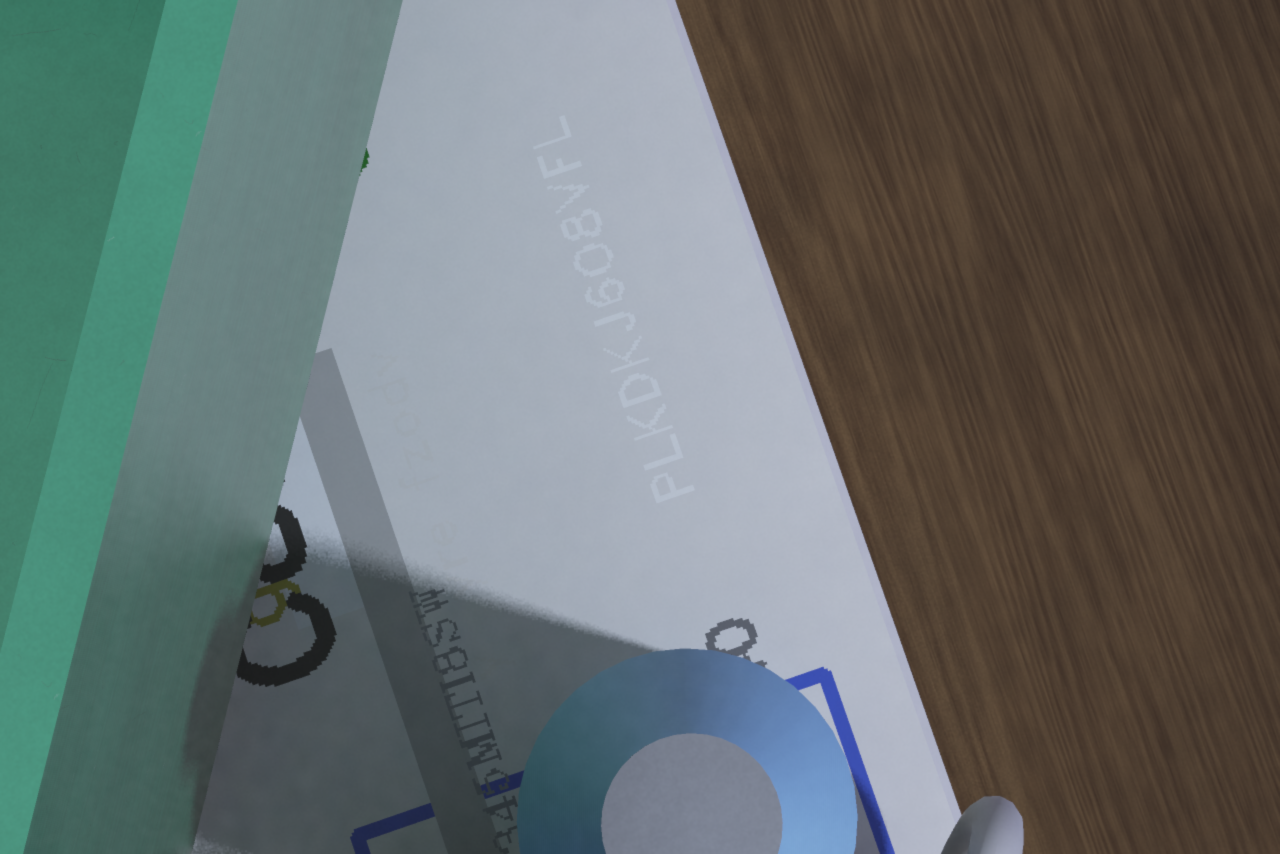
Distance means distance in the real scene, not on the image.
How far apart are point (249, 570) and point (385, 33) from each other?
4.56 inches

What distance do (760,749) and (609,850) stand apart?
40 millimetres

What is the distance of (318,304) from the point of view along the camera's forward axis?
2.456ft

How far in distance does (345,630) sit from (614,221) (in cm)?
10.4

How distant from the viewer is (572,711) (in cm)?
64.1

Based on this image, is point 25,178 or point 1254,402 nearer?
point 25,178

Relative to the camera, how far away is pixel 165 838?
0.704m

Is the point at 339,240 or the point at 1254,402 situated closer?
the point at 339,240

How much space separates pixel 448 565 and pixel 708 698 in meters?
0.142

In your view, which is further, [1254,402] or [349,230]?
[1254,402]

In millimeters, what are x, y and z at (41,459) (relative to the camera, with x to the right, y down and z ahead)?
(-126, 7, 759)

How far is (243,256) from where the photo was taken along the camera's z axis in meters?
0.620

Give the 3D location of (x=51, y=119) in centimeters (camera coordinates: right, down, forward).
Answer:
(-12.5, -6.5, 76.5)

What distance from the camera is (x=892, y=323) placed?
1441 millimetres

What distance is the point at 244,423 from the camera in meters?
0.674

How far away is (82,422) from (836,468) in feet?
0.837

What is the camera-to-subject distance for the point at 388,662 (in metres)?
0.758

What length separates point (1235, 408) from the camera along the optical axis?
1.438 metres

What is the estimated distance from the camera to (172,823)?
710 millimetres

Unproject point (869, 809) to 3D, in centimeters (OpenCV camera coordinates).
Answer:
(4.8, 8.0, 75.6)

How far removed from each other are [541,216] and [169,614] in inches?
6.54
